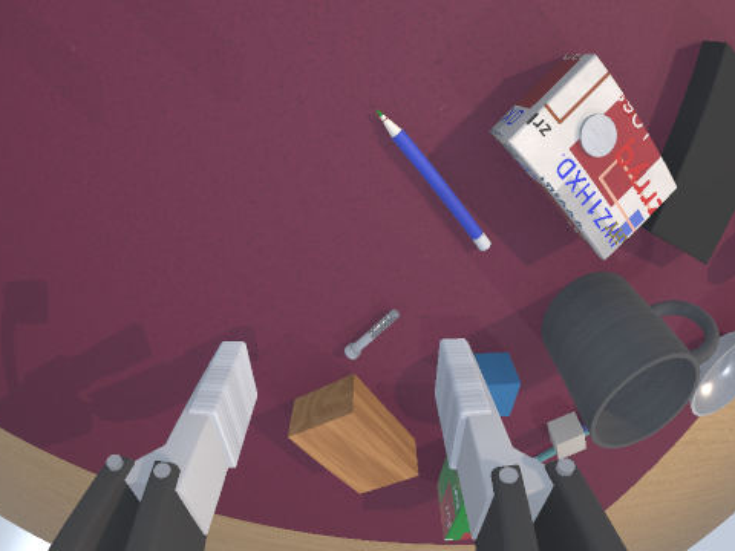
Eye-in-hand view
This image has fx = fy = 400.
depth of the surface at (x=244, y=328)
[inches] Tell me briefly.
Depth: 9.5 inches.
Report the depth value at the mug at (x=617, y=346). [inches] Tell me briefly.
6.6 inches.
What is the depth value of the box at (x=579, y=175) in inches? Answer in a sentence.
The box at (x=579, y=175) sits about 6.3 inches away.
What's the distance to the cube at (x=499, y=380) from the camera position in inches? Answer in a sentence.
I'd say 8.9 inches.
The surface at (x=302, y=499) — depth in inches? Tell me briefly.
Depth: 13.6 inches.
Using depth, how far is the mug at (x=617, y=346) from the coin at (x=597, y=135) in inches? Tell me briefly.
Looks like 4.0 inches.
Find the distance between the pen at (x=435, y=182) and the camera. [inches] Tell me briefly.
Maybe 7.4 inches.
